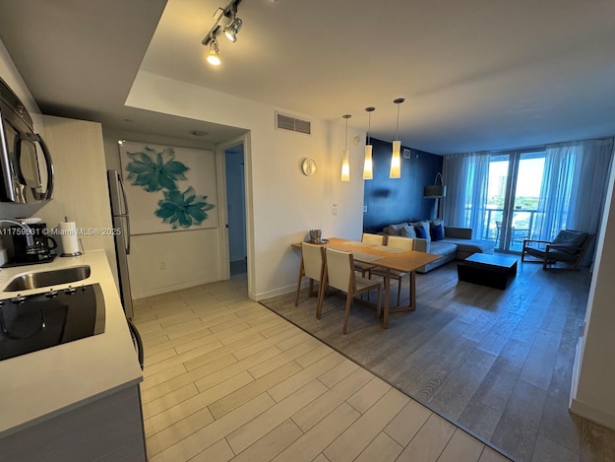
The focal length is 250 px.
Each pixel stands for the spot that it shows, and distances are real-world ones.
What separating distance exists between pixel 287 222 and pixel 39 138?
8.17 feet

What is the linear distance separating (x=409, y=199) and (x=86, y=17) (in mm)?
5998

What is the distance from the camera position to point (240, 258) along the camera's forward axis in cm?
555

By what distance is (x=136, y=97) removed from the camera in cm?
234

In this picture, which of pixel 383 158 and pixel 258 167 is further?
pixel 383 158

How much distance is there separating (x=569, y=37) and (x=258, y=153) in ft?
9.45

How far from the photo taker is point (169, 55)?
211 centimetres

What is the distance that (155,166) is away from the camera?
3.41 meters

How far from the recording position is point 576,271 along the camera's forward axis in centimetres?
464

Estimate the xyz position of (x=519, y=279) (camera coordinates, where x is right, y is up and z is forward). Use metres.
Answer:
(3.59, -0.82, 4.26)

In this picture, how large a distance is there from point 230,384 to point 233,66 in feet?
8.63

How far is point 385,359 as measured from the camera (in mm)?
2188

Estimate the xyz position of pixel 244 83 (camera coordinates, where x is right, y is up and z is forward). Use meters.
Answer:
(-0.64, 1.50, 2.60)

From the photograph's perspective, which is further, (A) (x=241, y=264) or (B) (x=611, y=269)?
(A) (x=241, y=264)

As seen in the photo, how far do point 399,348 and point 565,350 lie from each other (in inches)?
59.3

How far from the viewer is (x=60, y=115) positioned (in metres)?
2.37

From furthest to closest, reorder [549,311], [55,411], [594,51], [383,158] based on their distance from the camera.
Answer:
[383,158]
[549,311]
[594,51]
[55,411]

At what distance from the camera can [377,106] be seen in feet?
10.6

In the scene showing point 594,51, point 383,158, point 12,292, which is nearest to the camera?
point 12,292

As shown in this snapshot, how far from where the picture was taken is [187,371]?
6.70 feet

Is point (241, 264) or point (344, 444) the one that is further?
point (241, 264)

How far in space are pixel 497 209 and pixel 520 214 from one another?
0.46m

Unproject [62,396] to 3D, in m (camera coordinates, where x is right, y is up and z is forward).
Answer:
(-0.62, -0.42, 0.65)
